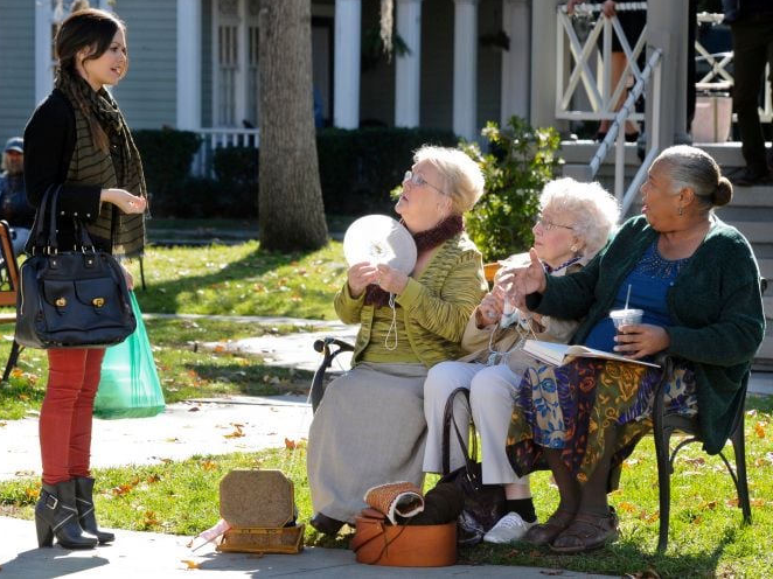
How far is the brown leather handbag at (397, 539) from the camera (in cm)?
1096.1
